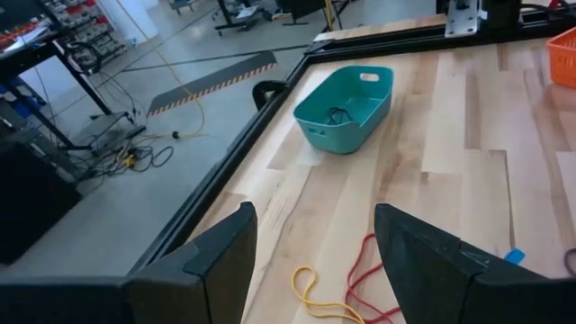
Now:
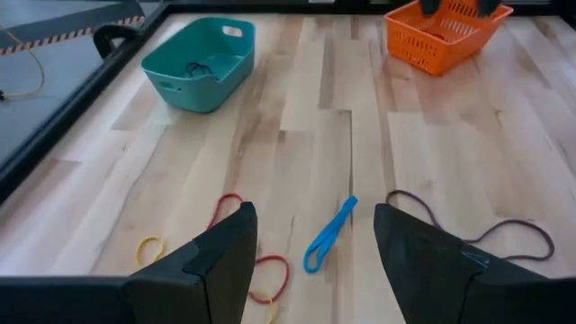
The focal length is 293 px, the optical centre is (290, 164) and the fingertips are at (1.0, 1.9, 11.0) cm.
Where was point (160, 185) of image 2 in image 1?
[310, 221]
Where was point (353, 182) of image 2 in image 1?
[514, 233]
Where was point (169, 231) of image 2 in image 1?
[320, 264]
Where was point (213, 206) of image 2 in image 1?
[360, 244]
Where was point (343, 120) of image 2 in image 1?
[496, 161]
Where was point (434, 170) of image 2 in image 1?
out of view
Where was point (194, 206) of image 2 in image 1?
[341, 243]
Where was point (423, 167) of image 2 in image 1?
out of view
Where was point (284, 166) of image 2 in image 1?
[430, 209]
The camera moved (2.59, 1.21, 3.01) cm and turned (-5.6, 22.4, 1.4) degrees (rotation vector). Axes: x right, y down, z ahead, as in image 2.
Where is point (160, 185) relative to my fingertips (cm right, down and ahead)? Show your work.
Same point in image 1: (310, 221)
Lens distortion: small
With the camera's turn undone = (310, 221) rotated by (5.6, -22.4, -1.4) degrees = (194, 194)
Parallax in x = 194 - 160 = 34 px
Pixels from centre = 194 - 290 = -96 px
Depth = (focal length · move right - pixels from centre · move ahead) / parallax = (293 · 2.59 - (-96) · 3.01) / 34 = (758.87 - (-288.96)) / 34 = 1047.83 / 34 = 30.8 cm
Right of the camera = (x - centre x) · depth / focal length = (160 - 290) · 30.8 / 293 = -13.7 cm
Down from the camera = (y - centre y) · depth / focal length = (185 - 164) · 30.8 / 293 = 2.2 cm
Offset = (right, down, depth) - fingertips = (-13.7, 2.2, 30.8) - (1.0, 1.9, 11.0) = (-14.7, 0.3, 19.8) cm
Between the fingers? no
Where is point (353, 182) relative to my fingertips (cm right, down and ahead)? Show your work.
Same point in image 1: (514, 233)
Lens distortion: small, but the parallax is too slight for a reliable depth
Depth by eye ≈ 30.1 cm
Right of the camera = (x - centre x) · depth / focal length = (353 - 290) · 30.1 / 293 = 6.5 cm
Down from the camera = (y - centre y) · depth / focal length = (182 - 164) · 30.1 / 293 = 1.8 cm
Offset = (right, down, depth) - fingertips = (6.5, 1.8, 30.1) - (1.0, 1.9, 11.0) = (5.5, -0.1, 19.1) cm
Between the fingers? no
